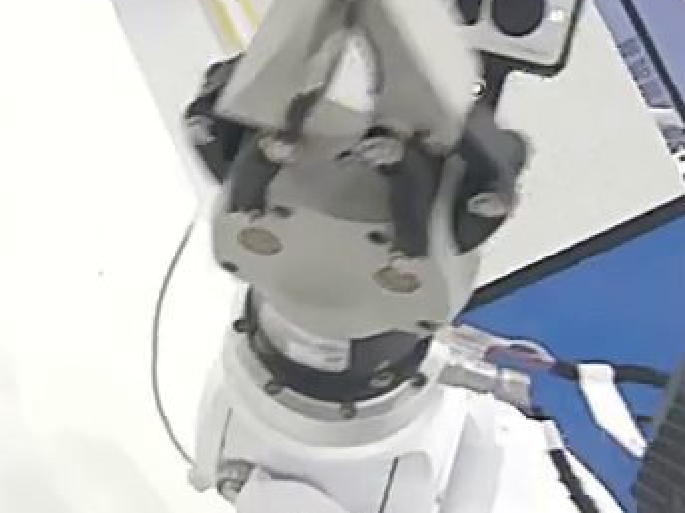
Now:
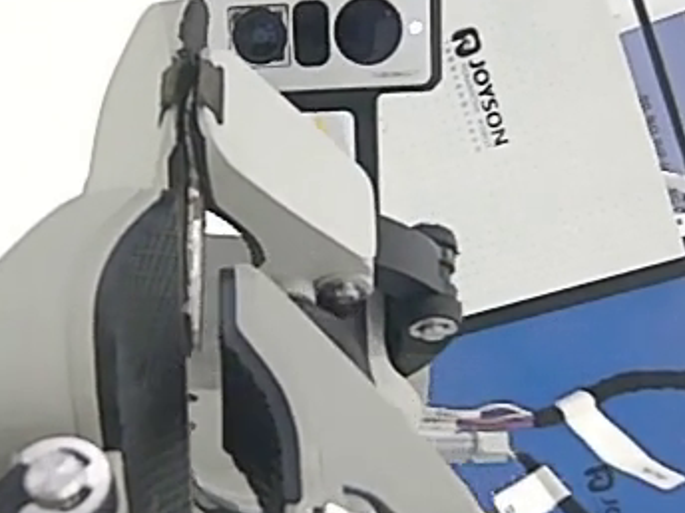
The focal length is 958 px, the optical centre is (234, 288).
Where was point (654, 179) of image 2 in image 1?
[645, 121]
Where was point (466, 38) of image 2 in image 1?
hidden
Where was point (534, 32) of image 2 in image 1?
out of view
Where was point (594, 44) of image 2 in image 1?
out of view
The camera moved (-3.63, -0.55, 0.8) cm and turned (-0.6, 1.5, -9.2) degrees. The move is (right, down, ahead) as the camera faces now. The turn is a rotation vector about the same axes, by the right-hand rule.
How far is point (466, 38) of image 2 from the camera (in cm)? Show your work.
In image 1: hidden, so can't triangulate
Depth ≈ 292.9 cm
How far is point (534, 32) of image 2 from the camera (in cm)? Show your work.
In image 1: out of view, so can't triangulate
Depth ≈ 284.7 cm
